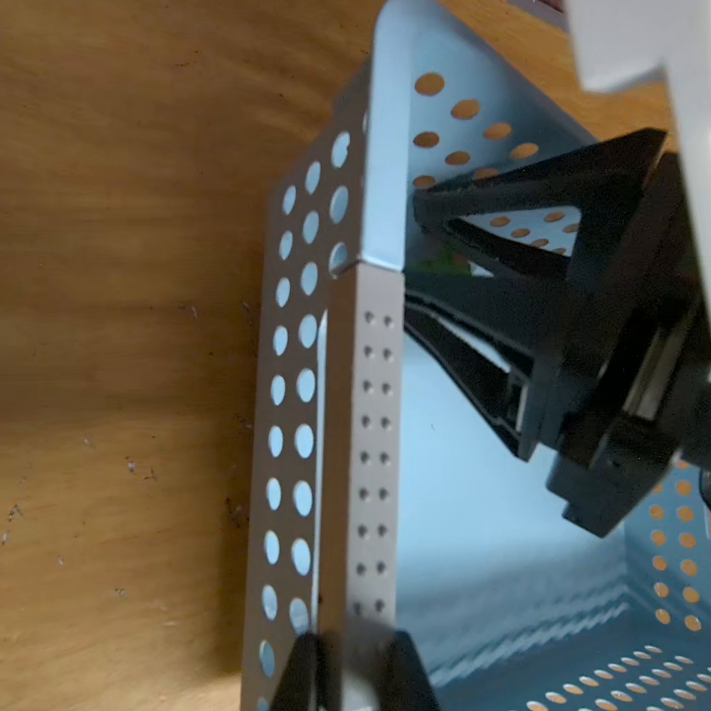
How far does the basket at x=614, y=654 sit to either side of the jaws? Right 14.4 cm.
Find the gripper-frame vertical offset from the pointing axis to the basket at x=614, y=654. Down 13.9 cm.
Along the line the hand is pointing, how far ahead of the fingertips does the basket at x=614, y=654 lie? About 9.5 cm.
